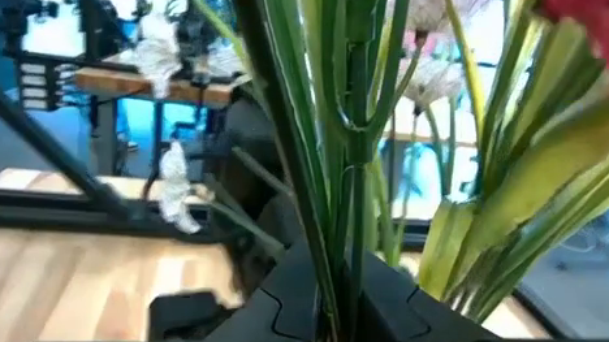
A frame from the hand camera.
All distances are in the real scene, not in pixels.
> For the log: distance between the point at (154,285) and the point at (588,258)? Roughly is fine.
2.79 m
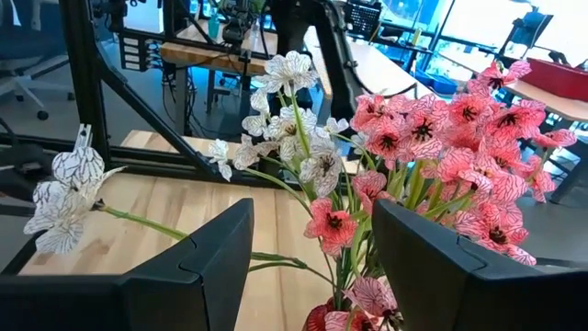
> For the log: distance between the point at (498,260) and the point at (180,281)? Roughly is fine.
0.06 m
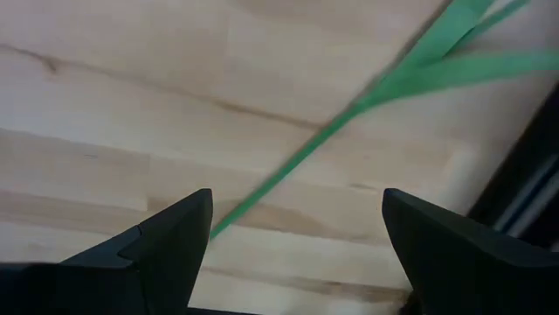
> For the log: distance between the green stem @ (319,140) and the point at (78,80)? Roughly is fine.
0.14 m
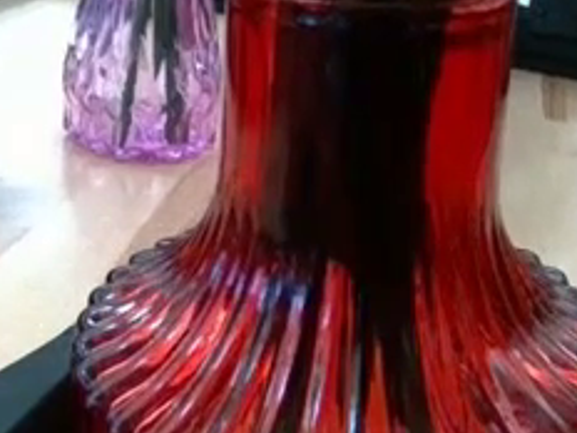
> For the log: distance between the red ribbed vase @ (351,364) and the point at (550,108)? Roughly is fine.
0.43 m
